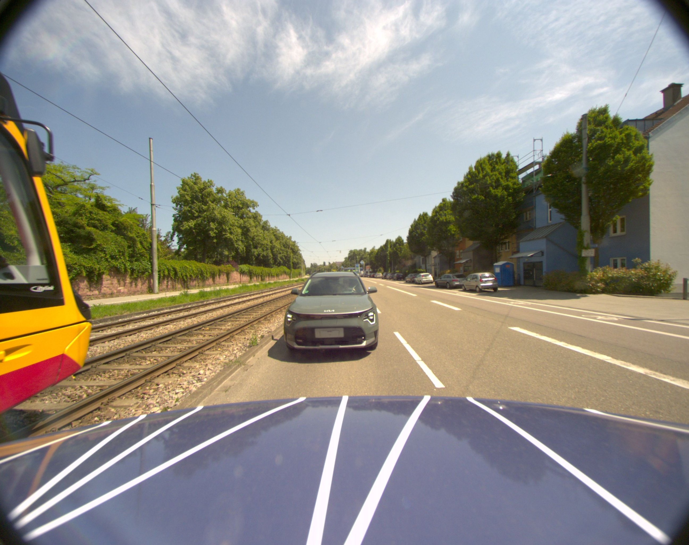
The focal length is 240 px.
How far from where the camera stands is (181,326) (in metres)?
8.55

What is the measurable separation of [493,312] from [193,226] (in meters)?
35.0

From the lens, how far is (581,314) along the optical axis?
9.39 meters

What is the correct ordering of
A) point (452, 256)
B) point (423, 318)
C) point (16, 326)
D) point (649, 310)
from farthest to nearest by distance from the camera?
point (452, 256), point (649, 310), point (423, 318), point (16, 326)

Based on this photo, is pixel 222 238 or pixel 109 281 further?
pixel 222 238

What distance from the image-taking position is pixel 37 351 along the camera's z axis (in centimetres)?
227

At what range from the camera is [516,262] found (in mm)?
25950

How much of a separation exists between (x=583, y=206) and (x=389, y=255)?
60.2 metres

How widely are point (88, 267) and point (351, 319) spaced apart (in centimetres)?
1729

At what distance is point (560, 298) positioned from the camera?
1397cm

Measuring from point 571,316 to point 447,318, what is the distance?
492 centimetres

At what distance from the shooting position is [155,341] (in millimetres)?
6609

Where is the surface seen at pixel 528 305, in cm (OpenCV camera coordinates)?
(929, 151, 1228)

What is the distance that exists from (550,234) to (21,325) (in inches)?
988

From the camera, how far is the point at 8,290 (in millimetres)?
2108

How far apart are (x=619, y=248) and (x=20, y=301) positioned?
2516cm

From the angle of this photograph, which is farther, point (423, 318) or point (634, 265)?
point (634, 265)

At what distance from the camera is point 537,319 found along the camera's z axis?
315 inches

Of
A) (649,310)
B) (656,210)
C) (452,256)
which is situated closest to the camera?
(649,310)

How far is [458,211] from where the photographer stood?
1001 inches

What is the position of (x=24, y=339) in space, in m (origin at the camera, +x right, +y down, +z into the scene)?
(-2.88, 0.58, 2.17)

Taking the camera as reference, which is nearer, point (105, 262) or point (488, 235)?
point (105, 262)

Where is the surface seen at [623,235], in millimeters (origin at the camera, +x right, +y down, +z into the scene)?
(18049, -2588, 15743)
